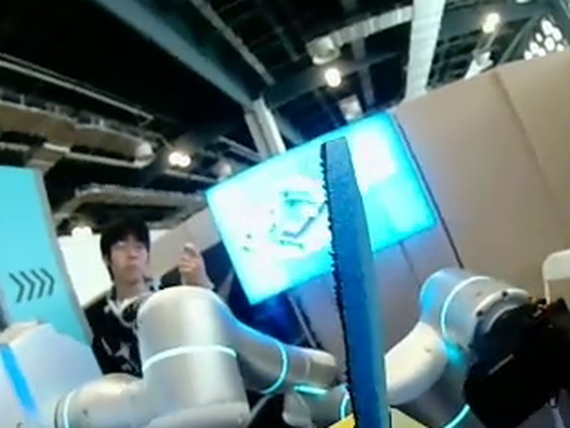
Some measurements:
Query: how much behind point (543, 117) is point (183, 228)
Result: Subtracting the depth of point (543, 117) from that of point (183, 228) gives 0.94 m.
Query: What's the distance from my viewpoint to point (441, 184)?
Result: Relative to the camera, point (441, 184) sits at a depth of 1.98 m.
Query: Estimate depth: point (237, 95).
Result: From the look of it, point (237, 95) is 5.13 m from the camera.
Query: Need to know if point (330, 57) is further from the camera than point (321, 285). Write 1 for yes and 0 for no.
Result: 1
